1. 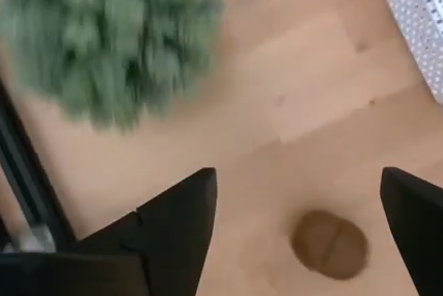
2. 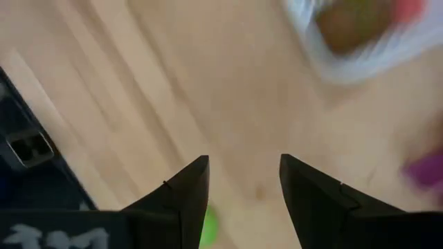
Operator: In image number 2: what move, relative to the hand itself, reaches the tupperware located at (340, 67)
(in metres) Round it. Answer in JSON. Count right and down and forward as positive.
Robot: {"right_m": 0.12, "down_m": -0.03, "forward_m": 0.15}
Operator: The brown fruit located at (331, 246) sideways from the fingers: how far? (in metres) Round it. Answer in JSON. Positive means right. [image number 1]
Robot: {"right_m": 0.04}
